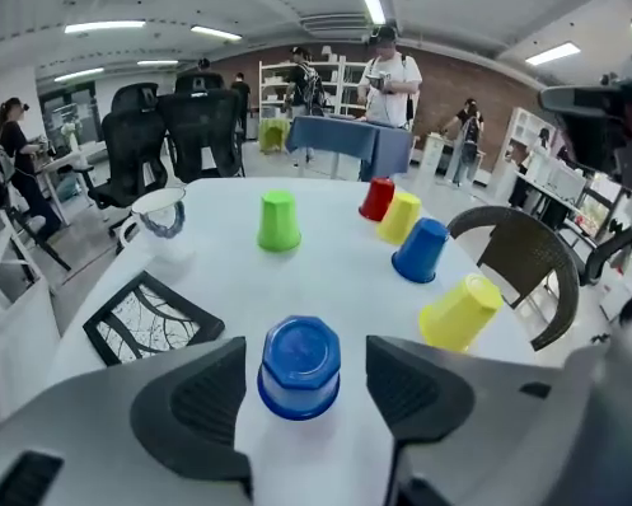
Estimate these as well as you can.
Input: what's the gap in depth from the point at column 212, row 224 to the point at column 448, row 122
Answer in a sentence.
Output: In this image, the point at column 448, row 122 is behind the point at column 212, row 224 by roughly 9.3 feet.
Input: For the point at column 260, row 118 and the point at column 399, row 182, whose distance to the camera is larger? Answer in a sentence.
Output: Checking the point at column 260, row 118 against the point at column 399, row 182, the farther from the camera turns out to be the point at column 260, row 118.
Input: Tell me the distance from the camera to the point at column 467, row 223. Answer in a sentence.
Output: The distance from the camera to the point at column 467, row 223 is 2.1 feet.
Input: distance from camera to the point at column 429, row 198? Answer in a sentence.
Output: The camera depth at the point at column 429, row 198 is 7.9 feet.
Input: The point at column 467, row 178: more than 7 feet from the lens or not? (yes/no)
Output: Yes.
